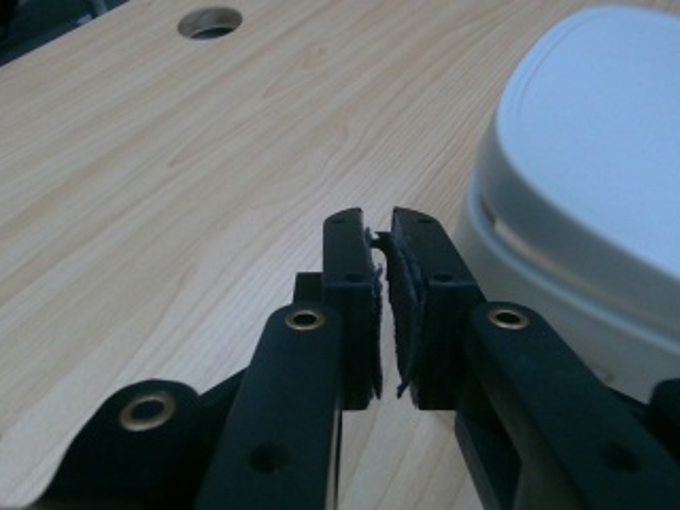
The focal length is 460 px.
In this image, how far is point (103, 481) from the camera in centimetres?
4.9

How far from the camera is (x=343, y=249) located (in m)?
0.097

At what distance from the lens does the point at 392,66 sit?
1.011 ft

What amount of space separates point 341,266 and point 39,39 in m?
1.951

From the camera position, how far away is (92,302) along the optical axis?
215 millimetres

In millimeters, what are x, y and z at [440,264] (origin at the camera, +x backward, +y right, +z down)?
(-87, 19, 2)

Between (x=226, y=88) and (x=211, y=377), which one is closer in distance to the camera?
(x=211, y=377)

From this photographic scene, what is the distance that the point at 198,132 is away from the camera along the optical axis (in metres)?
0.281

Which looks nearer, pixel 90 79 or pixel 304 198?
pixel 304 198

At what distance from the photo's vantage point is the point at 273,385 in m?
0.061

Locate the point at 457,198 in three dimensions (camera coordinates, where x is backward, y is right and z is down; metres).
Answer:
(-0.240, 0.061, -0.029)

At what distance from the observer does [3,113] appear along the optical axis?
301 mm

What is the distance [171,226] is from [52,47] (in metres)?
0.215

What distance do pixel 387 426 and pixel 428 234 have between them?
0.102m

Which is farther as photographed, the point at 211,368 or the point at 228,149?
the point at 228,149

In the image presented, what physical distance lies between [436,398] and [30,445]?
0.567 feet

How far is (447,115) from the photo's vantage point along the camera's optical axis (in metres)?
0.278

